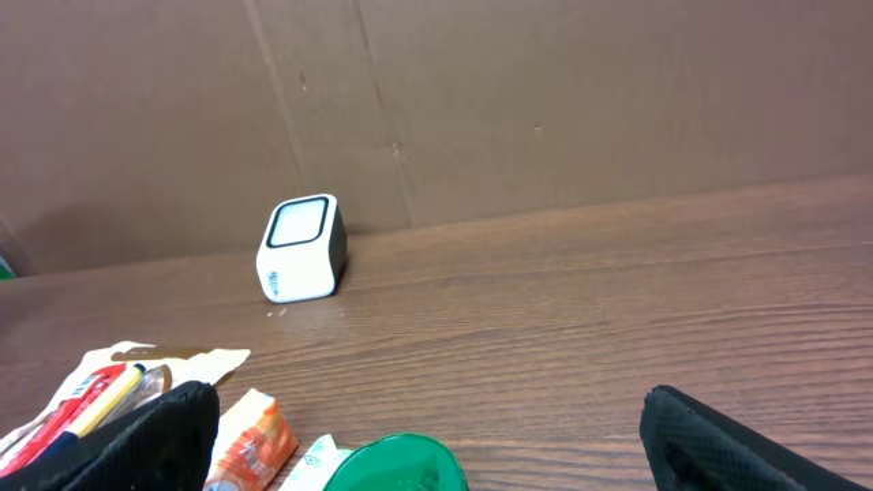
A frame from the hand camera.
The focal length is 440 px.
(1) Give me the depth of the orange packet.
A: 28.7 cm
B: 41.6 cm
Solution: A
(2) Sideways distance, fingertips to the orange packet?
A: right 11.6 cm
B: left 11.6 cm
Solution: B
(3) you need to point at the orange packet - up or down in your camera picture?
A: up
B: down
Solution: B
